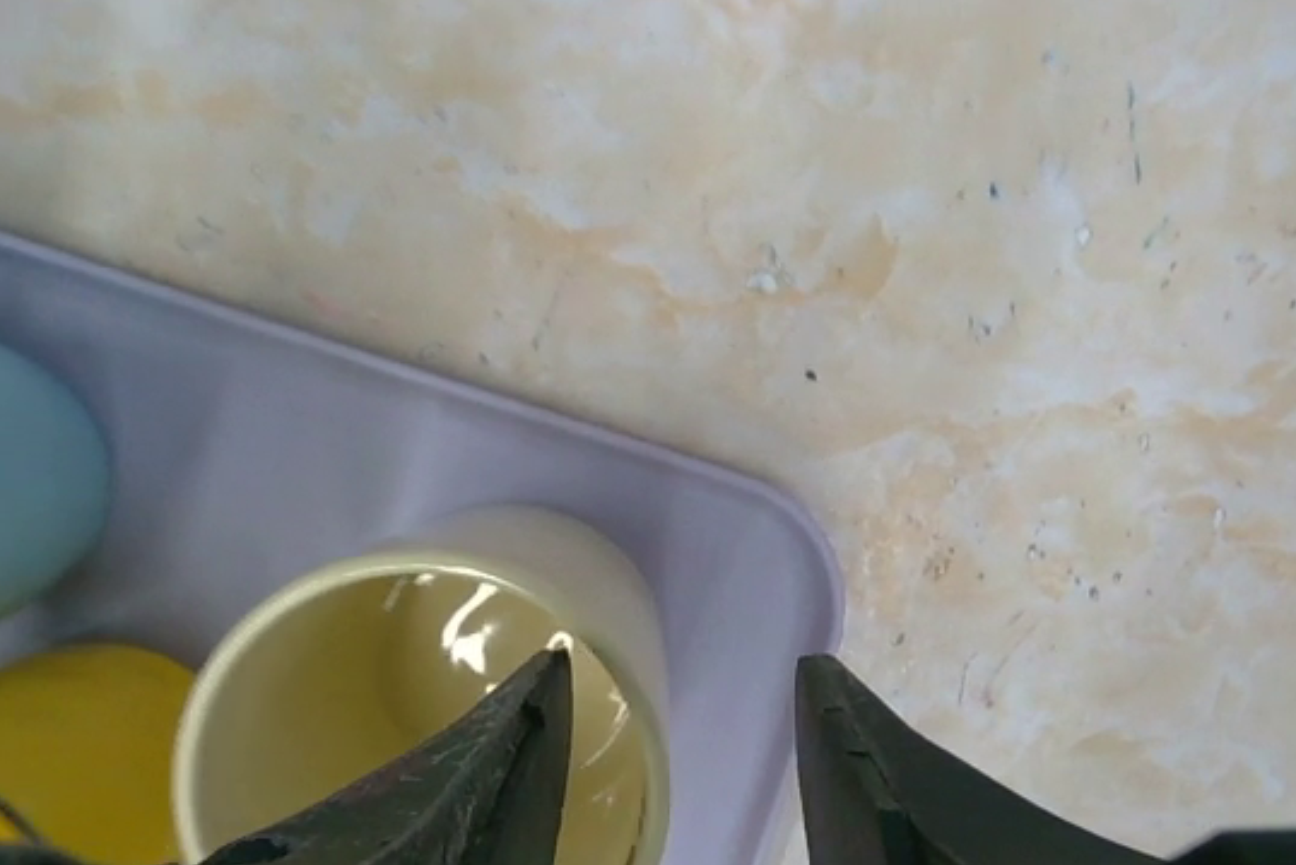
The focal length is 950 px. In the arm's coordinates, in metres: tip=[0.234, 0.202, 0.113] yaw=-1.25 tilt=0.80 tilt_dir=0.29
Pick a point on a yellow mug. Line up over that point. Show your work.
Yellow mug: at (63, 731)
Spot straight below the gripper: (675, 595)
Error right in the picture ≈ -0.120 m
Error up in the picture ≈ -0.020 m
Picture right, in the arm's axes = (cos(yaw), sin(yaw)) = (cos(-1.25), sin(-1.25)) = (0.315, -0.949)
Picture up, in the arm's axes = (-sin(yaw), cos(yaw)) = (0.949, 0.315)
Move = error right × picture right + error up × picture up = -0.120 × (0.315, -0.949) + (-0.020) × (0.949, 0.315) = (-0.057, 0.108) m
New position = tip + move = (0.234, 0.202) + (-0.057, 0.108) = (0.177, 0.310) m
Length of the move = √((-0.057)² + 0.108²) = 0.122 m
Lined up to begin with (within 0.02 m)? 0.122 ≥ 0.02, so no
